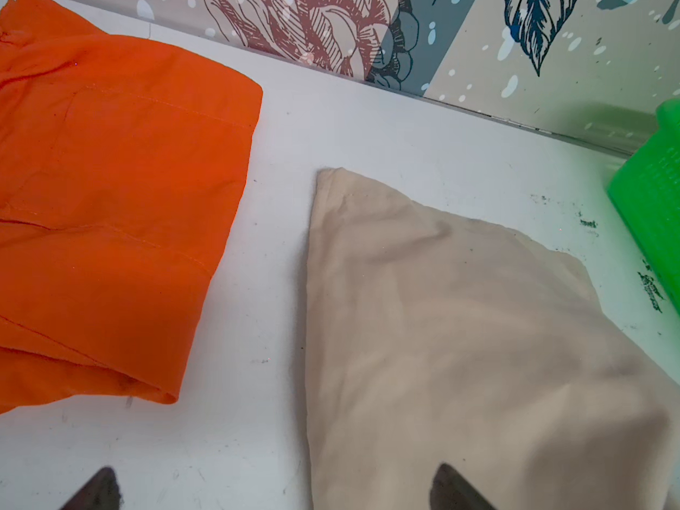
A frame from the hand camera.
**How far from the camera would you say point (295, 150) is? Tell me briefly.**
Point (295, 150) lies at roughly 365 mm from the camera.

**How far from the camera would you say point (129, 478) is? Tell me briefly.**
Point (129, 478) lies at roughly 181 mm from the camera.

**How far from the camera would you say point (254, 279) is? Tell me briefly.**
Point (254, 279) lies at roughly 276 mm from the camera.

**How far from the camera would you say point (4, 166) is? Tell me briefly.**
Point (4, 166) lies at roughly 212 mm from the camera.

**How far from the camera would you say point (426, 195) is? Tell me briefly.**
Point (426, 195) lies at roughly 411 mm from the camera.

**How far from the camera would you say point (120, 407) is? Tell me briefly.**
Point (120, 407) lies at roughly 195 mm from the camera.

